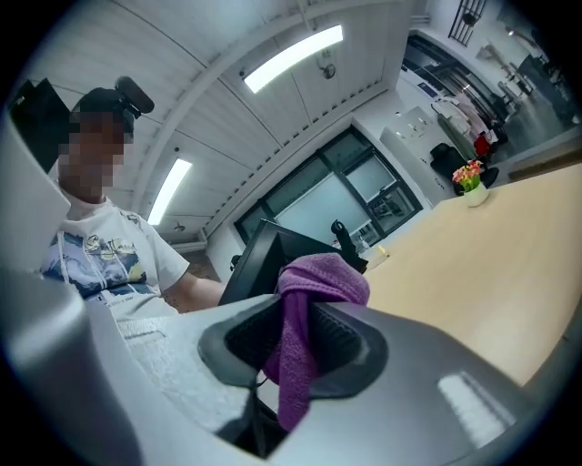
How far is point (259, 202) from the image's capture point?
296.9cm

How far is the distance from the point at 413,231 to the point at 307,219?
2.04 m

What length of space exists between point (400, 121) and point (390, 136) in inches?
11.73

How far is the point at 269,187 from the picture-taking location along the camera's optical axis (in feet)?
9.29

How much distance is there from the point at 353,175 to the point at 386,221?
3.440ft

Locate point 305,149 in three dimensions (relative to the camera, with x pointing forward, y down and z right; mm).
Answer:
(2336, -1522, 171)

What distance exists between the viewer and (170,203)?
177.9 centimetres

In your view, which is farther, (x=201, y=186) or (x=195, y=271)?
(x=195, y=271)

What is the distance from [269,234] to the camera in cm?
12.6

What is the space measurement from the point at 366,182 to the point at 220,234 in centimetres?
327.0

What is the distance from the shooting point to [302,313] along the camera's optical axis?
0.311 ft

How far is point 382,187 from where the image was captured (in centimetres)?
223.7

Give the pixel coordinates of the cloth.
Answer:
(305, 314)

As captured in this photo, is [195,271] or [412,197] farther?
[195,271]

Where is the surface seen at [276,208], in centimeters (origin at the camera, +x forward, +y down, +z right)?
(291.1, -49.6, -40.2)

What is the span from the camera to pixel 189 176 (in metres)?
1.65

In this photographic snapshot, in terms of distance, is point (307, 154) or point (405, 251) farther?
point (307, 154)

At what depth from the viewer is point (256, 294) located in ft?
0.36
